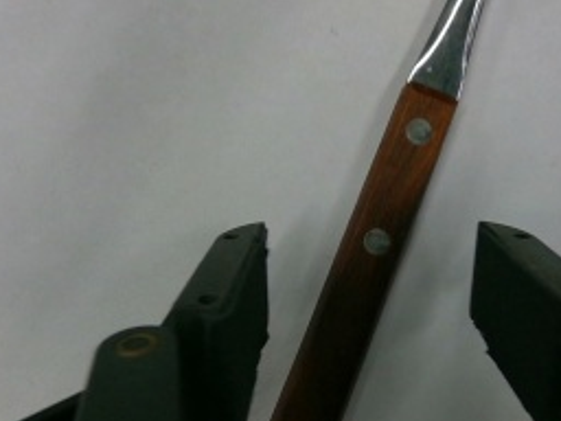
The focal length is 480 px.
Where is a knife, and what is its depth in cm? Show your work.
Position in the image: (340, 330)
Endpoints: (356, 207), (409, 227)
Apparent size = sqrt((409 - 356)^2 + (227 - 207)^2) = 57 px
Real size: about 1.3 cm
Depth = focal length * real size / apparent size = 480 * 1.3 / 57 = 10.9 cm
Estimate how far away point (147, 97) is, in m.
0.118
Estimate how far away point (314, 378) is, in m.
0.101
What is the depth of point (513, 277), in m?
0.081
